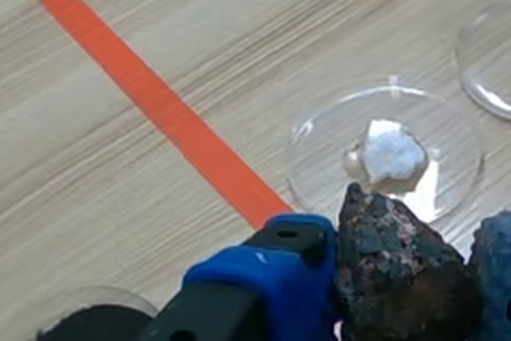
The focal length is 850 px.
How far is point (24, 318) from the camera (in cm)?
37.4
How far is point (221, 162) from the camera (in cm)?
41.4
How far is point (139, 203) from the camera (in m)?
0.406
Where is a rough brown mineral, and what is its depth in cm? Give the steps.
Position in the image: (404, 288)
Opposite edges: (341, 340), (438, 233)
Size in the image = √((438 - 341)² + (340 - 233)²) = 144 px
Physical size ≈ 2.4 cm
Depth = focal length · physical size / size in the image = 850 · 2.4 / 144 = 14.2 cm
